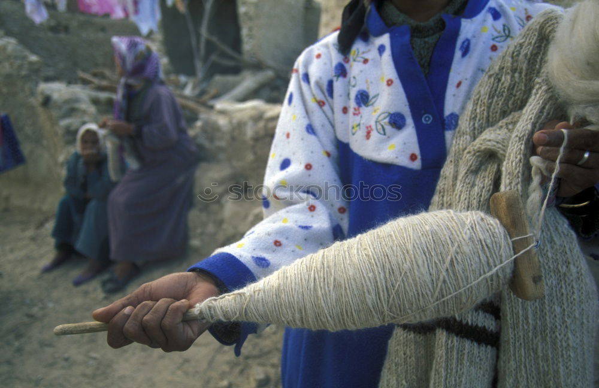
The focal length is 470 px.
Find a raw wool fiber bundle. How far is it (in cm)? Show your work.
Pixel: (381, 277)
Endpoints: (203, 315), (510, 246)
Size in the image = √((510 - 203)² + (315 - 246)²) = 315 px
True size ≈ 35.1 cm
Distance from the camera = focal length × true size / size in the image = 470 × 35.1 / 315 = 52.4 cm
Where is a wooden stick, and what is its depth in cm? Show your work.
Pixel: (103, 326)
Endpoints: (54, 330), (199, 315)
Size in the image = √((199 - 54)² + (330 - 315)²) = 146 px
True size ≈ 17.0 cm
Distance from the camera = focal length × true size / size in the image = 470 × 17.0 / 146 = 54.7 cm
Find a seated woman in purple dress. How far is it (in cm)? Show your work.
Pixel: (147, 166)
Endpoints: (138, 272), (141, 38)
Size in the image = √((141 - 138)² + (272 - 38)²) = 234 px
True size ≈ 106.3 cm
Distance from the camera = focal length × true size / size in the image = 470 × 106.3 / 234 = 213.5 cm
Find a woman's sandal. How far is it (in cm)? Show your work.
Pixel: (90, 273)
Endpoints: (73, 283), (108, 262)
Size in the image = √((108 - 73)² + (283 - 262)²) = 41 px
True size ≈ 19.2 cm
Distance from the camera = focal length × true size / size in the image = 470 × 19.2 / 41 = 220.1 cm
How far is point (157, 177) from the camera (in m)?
2.136
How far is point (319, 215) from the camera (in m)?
0.675
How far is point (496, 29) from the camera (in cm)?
64.9
